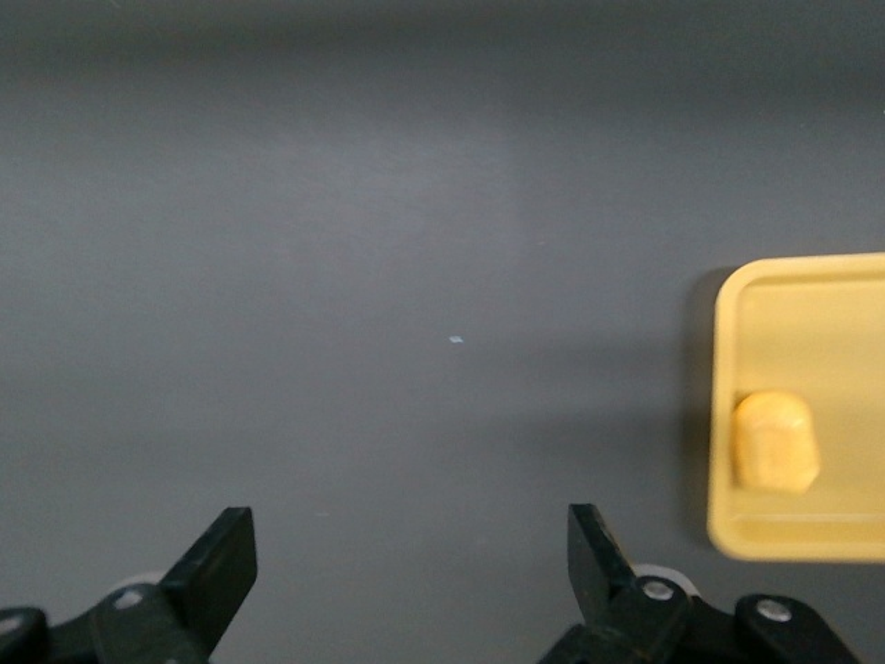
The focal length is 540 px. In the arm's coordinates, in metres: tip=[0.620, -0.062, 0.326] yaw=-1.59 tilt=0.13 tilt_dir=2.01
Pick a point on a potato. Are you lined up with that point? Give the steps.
Potato: pixel (775, 440)
Where the gripper would land: (476, 352)
Gap right in the image ≈ 0.245 m
Gap up in the image ≈ -0.064 m
Image right, in the arm's axes = (cos(yaw), sin(yaw)) = (cos(-1.59), sin(-1.59)) = (-0.019, -1.000)
Image up, in the arm's axes = (-sin(yaw), cos(yaw)) = (1.000, -0.019)
Move = gap right × image right + gap up × image up = 0.245 × (-0.019, -1.000) + (-0.064) × (1.000, -0.019) = (-0.069, -0.244) m
Goal = tip + move = (0.620, -0.062) + (-0.069, -0.244) = (0.551, -0.306) m
Length of the move = √((-0.069)² + (-0.244)²) = 0.254 m
Lined up (within 0.02 m)? 0.254 ≥ 0.02, so no
